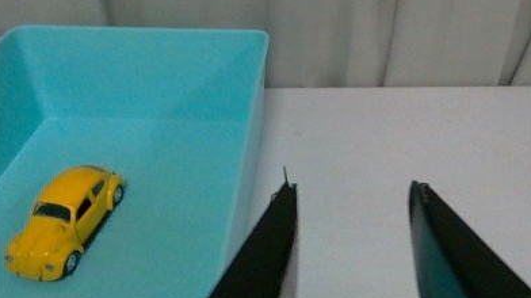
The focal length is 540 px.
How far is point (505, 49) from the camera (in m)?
0.57
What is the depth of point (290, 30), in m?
0.55
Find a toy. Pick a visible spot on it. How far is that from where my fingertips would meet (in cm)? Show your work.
Where the fingertips would meet: pixel (343, 186), depth ≈ 10.2 cm
Toy: pixel (77, 199), depth ≈ 39.7 cm
Forward = object depth - fingertip depth = 39.7 - 10.2 = 29.5 cm
Right of the fingertips ≈ -17.0 cm
Down from the fingertips ≈ 7.2 cm
Total distance = √(forward² + right² + down²) = √(29.5² + (-17.0)² + 7.2²) = 34.8 cm
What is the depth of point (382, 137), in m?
0.53
